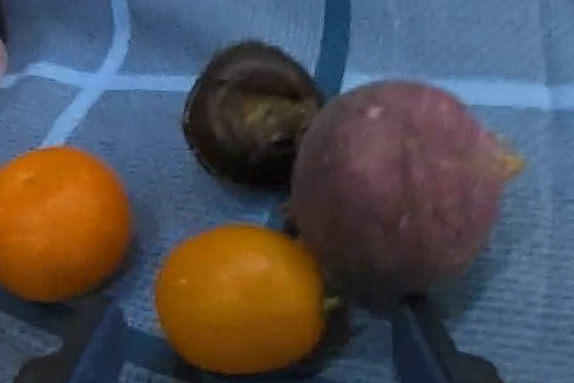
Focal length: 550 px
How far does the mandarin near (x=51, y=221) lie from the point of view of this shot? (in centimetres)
13.6 cm
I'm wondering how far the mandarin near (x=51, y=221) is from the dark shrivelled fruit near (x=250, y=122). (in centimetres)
6.1 cm
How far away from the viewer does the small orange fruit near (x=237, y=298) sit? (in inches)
4.4 in
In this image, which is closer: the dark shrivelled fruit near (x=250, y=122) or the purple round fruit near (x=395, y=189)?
the purple round fruit
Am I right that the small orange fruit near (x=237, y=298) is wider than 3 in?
no
